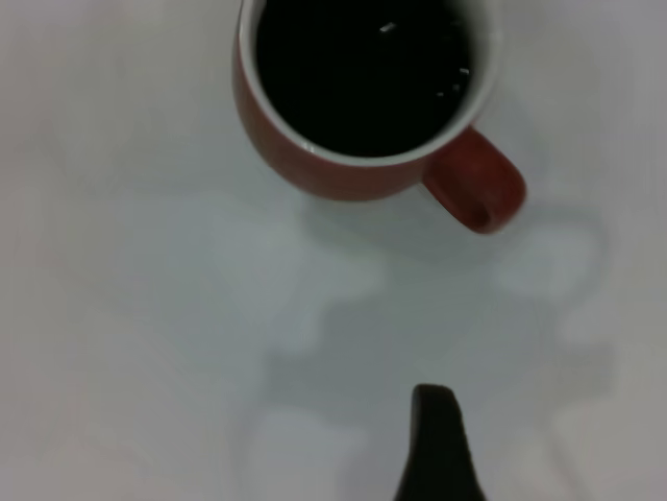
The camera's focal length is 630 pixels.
> In this picture, how far from the camera is pixel (548, 323)?
About 25.3 cm
> I want to know how far pixel (270, 304) is from the camera.
About 24.3 cm
> Give the depth of pixel (501, 120) relative to the camera.
About 25.1 cm
